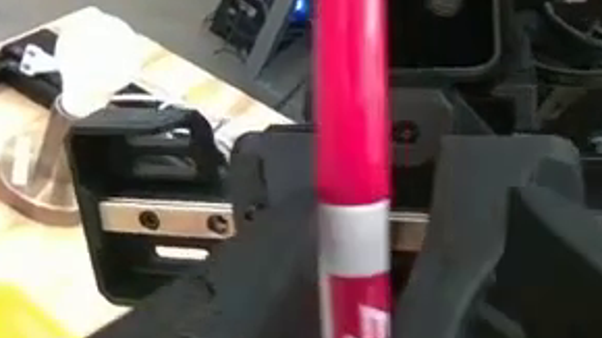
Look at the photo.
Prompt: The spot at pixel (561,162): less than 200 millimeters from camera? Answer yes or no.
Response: Yes.

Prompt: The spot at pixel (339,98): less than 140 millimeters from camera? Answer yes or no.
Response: Yes.

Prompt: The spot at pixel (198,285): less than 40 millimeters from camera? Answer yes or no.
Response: No.

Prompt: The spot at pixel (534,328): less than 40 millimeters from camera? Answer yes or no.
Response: No.

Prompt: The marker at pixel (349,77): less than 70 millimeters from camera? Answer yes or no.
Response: No.

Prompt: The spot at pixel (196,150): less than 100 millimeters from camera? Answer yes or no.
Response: No.

